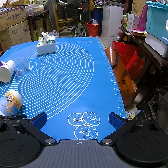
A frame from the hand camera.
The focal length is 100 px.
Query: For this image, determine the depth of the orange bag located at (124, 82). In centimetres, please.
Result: 64.7
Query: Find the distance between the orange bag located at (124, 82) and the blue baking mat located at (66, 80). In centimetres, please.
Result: 49.9
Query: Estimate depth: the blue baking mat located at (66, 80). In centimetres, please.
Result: 28.4
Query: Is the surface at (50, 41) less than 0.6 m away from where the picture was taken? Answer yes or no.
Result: Yes.
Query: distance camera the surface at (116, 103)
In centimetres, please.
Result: 22.6
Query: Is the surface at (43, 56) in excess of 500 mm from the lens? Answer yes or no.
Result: No.
